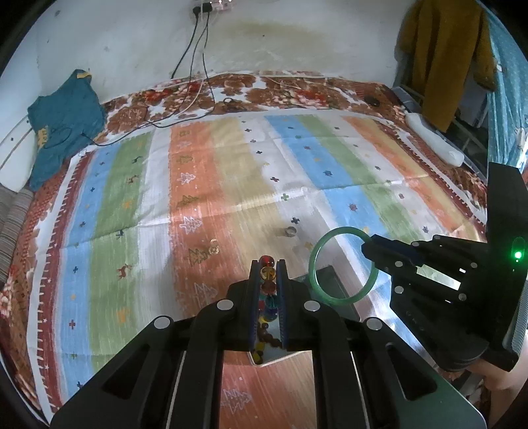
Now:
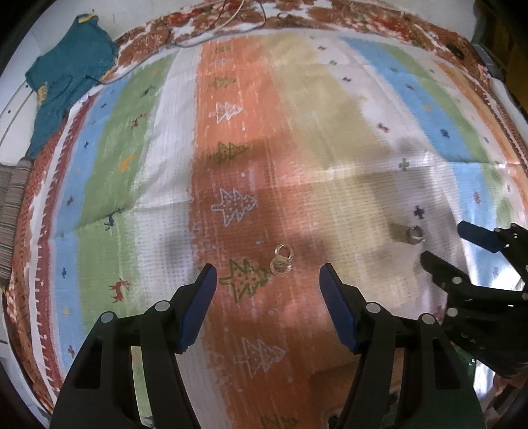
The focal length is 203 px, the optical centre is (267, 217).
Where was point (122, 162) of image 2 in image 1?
[125, 203]
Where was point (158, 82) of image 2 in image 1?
[143, 154]
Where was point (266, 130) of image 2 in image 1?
[208, 188]
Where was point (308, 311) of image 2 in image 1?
[228, 270]
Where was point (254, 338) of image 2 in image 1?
[201, 284]
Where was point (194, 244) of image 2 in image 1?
[171, 242]
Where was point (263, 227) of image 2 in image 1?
[205, 233]
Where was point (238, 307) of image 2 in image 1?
[192, 268]
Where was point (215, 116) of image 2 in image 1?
[180, 181]
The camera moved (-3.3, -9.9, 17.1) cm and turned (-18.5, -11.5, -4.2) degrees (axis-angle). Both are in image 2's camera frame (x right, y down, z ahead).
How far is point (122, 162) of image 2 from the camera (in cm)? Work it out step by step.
Same point in image 1: (125, 203)
Lens distortion: too large to triangulate
Depth: about 21.1 cm
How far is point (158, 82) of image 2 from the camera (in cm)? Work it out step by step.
Same point in image 1: (143, 154)
Lens distortion: too large to triangulate
Depth: about 26.6 cm
